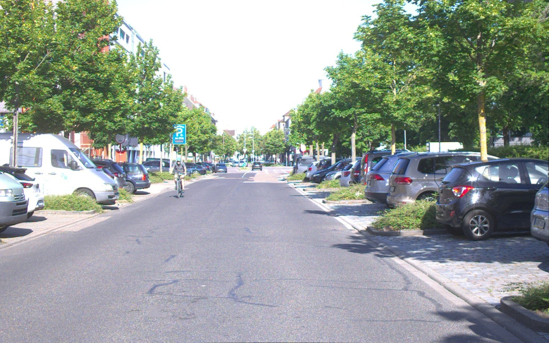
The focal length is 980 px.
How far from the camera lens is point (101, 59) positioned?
35901 mm

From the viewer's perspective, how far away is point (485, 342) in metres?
8.47

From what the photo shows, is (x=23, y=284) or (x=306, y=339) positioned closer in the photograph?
(x=306, y=339)

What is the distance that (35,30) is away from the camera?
29.7 m

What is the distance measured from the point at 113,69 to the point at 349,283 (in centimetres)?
2542

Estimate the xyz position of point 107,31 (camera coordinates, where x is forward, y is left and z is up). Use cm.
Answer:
(3665, 617, 507)

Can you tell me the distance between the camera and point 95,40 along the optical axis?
124ft

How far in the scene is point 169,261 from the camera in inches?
580

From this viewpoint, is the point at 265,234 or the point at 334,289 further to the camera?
the point at 265,234

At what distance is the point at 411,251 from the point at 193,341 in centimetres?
858

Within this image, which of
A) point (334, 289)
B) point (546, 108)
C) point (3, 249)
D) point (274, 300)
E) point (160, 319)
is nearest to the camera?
point (160, 319)

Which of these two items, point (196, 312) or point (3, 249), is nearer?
point (196, 312)

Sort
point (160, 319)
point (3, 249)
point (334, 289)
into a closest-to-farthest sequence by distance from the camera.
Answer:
point (160, 319)
point (334, 289)
point (3, 249)

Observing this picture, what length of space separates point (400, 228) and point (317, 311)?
35.2 feet

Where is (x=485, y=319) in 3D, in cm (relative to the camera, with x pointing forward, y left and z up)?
(968, -210, -149)

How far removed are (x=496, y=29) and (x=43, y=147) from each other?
1667 cm

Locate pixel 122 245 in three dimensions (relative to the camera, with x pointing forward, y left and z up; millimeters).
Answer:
(17587, 2700, -1378)

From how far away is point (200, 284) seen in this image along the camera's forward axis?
12.1 metres

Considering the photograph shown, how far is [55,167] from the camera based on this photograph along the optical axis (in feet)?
103

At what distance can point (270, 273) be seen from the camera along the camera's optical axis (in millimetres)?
13222

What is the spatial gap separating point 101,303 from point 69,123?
28706 millimetres

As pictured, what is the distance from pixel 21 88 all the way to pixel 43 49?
4.28 feet

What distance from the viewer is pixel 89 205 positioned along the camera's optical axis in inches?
1162
